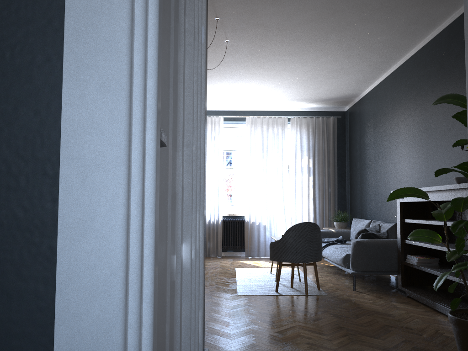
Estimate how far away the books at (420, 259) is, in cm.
434.3
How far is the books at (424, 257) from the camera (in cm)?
434.0
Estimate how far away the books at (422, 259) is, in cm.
434.1
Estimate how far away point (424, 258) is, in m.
4.337
